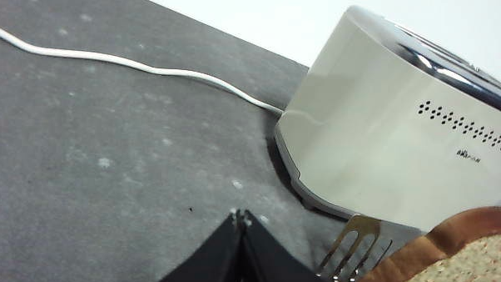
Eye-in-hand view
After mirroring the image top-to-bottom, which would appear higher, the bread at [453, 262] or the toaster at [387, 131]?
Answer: The bread.
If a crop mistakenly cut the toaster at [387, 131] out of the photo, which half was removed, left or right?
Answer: Right.
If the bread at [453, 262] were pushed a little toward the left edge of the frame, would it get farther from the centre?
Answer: No.
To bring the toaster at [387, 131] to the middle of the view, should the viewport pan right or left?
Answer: Right.
